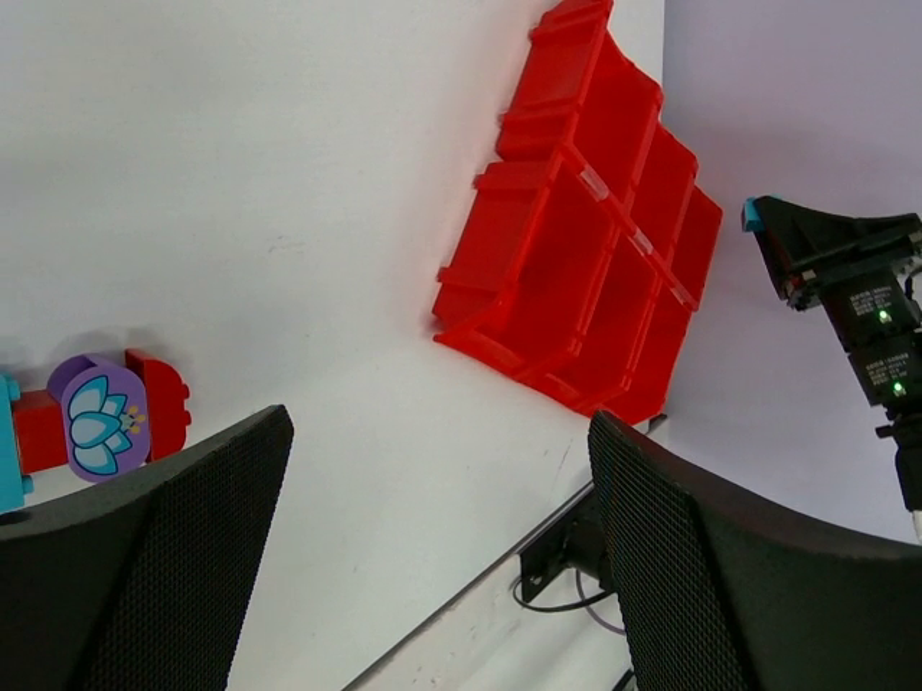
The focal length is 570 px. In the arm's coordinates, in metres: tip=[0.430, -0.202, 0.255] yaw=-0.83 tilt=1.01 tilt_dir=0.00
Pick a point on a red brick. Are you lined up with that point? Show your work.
Red brick: pixel (162, 409)
Where the gripper would land if lowered straight down: (133, 318)
Offset right in the picture ≈ 0.001 m
Offset up in the picture ≈ -0.047 m
Picture right, in the arm's axes = (cos(yaw), sin(yaw)) = (cos(-0.83), sin(-0.83)) = (0.675, -0.738)
Picture up, in the arm's axes = (-sin(yaw), cos(yaw)) = (0.738, 0.675)
Move = offset right × picture right + offset up × picture up = 0.001 × (0.675, -0.738) + (-0.047) × (0.738, 0.675) = (-0.034, -0.032) m
Goal = tip + move = (0.430, -0.202) + (-0.034, -0.032) = (0.396, -0.234) m
Length of the move = √((-0.034)² + (-0.032)²) = 0.047 m
Lined up (within 0.02 m)? 0.047 ≥ 0.02, so no
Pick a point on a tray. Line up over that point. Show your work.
Tray: pixel (578, 187)
Where the gripper would land if lowered straight down: (133, 318)
Offset right in the picture ≈ 0.336 m
Offset up in the picture ≈ 0.087 m
Picture right, in the arm's axes = (cos(yaw), sin(yaw)) = (cos(-0.83), sin(-0.83)) = (0.675, -0.738)
Picture up, in the arm's axes = (-sin(yaw), cos(yaw)) = (0.738, 0.675)
Move = offset right × picture right + offset up × picture up = 0.336 × (0.675, -0.738) + 0.087 × (0.738, 0.675) = (0.291, -0.189) m
Goal = tip + move = (0.430, -0.202) + (0.291, -0.189) = (0.721, -0.391) m
Length of the move = √(0.291² + (-0.189)²) = 0.347 m
Lined up before the move (within 0.02 m)? 0.347 ≥ 0.02, so no
